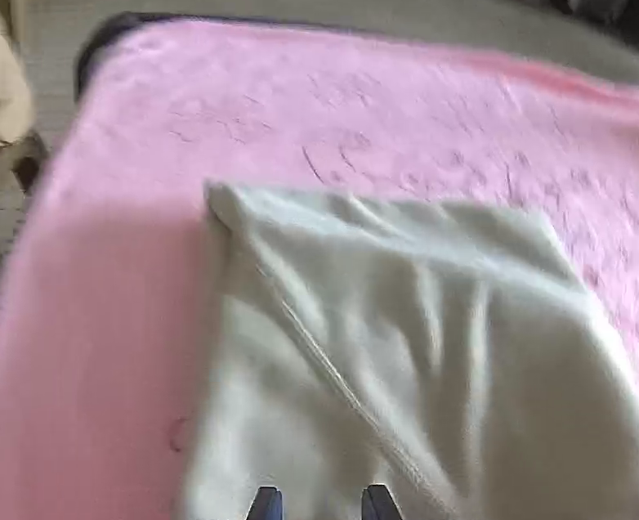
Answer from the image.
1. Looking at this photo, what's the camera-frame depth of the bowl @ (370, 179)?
I don't see any bowl in this image.
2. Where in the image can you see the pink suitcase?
No pink suitcase in view, so I can't say.
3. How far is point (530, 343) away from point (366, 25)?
155.9 centimetres.
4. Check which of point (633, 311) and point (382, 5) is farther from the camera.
Point (382, 5).
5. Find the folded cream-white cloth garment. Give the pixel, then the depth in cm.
(393, 353), 23.5 centimetres
